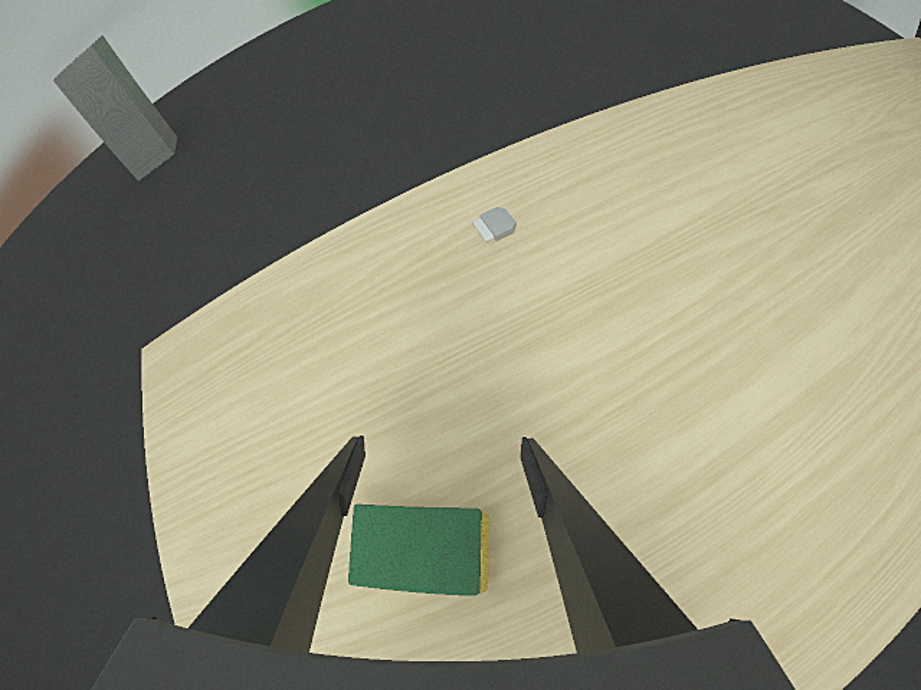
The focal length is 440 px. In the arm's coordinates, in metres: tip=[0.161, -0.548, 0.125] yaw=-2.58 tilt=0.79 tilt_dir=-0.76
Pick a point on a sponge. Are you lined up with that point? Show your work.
Sponge: pixel (419, 549)
Spot straight below the gripper: (497, 499)
Offset right in the image ≈ -0.045 m
Offset up in the image ≈ -0.036 m
Image right, in the arm's axes = (cos(yaw), sin(yaw)) = (cos(-2.58), sin(-2.58)) = (-0.846, -0.533)
Image up, in the arm's axes = (-sin(yaw), cos(yaw)) = (0.533, -0.846)
Move = offset right × image right + offset up × image up = -0.045 × (-0.846, -0.533) + (-0.036) × (0.533, -0.846) = (0.019, 0.054) m
Goal = tip + move = (0.161, -0.548) + (0.019, 0.054) = (0.180, -0.494) m
Length of the move = √(0.019² + 0.054²) = 0.057 m
Lined up (within 0.02 m)? 0.057 ≥ 0.02, so no
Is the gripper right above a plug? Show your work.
Plug: pixel (495, 224)
Spot straight below the gripper: (497, 499)
Offset right in the image ≈ 0.011 m
Offset up in the image ≈ 0.238 m
Image right, in the arm's axes = (cos(yaw), sin(yaw)) = (cos(-2.58), sin(-2.58)) = (-0.846, -0.533)
Image up, in the arm's axes = (-sin(yaw), cos(yaw)) = (0.533, -0.846)
Move = offset right × image right + offset up × image up = 0.011 × (-0.846, -0.533) + 0.238 × (0.533, -0.846) = (0.118, -0.207) m
Goal = tip + move = (0.161, -0.548) + (0.118, -0.207) = (0.279, -0.755) m
Length of the move = √(0.118² + (-0.207)²) = 0.238 m
Lined up (within 0.02 m)? 0.238 ≥ 0.02, so no
